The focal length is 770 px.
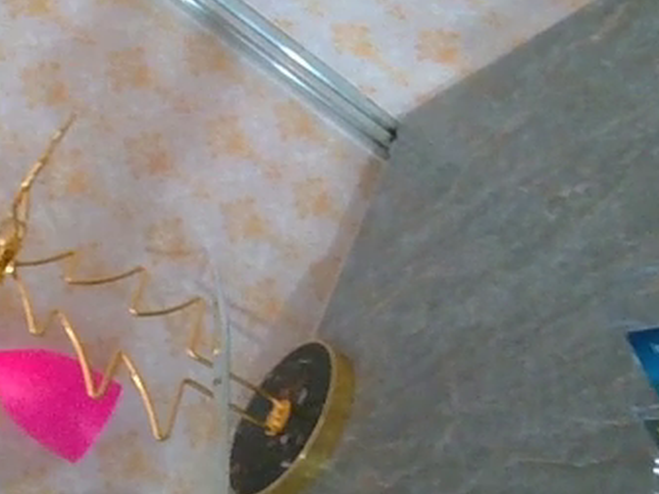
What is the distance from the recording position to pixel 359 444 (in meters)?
0.577

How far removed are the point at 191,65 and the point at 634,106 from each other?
474 mm

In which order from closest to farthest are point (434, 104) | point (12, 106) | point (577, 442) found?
1. point (577, 442)
2. point (12, 106)
3. point (434, 104)

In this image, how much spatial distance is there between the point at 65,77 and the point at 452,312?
45.9 cm

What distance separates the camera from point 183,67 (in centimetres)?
83.8

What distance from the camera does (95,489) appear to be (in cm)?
68.9

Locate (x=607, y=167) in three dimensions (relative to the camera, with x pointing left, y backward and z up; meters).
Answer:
(-0.180, -0.533, 0.051)

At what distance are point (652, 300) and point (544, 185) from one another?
0.165m

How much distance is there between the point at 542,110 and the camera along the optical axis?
0.646 m

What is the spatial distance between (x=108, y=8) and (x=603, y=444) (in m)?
0.653

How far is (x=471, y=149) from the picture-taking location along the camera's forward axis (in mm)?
704

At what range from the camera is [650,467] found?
14.64 inches

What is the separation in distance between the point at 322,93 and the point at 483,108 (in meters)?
0.235

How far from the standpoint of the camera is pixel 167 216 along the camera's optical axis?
2.599 ft

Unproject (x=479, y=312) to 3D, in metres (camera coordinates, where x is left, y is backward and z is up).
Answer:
(-0.104, -0.553, -0.047)

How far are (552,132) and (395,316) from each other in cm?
18.7

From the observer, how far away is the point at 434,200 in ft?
2.326

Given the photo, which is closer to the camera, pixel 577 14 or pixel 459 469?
pixel 459 469

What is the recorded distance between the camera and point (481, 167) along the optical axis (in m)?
0.673

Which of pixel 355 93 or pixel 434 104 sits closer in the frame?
pixel 434 104

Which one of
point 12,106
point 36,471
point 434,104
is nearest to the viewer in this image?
point 36,471

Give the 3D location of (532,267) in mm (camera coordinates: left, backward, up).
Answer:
(-135, -536, -15)

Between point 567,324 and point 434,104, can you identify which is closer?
point 567,324
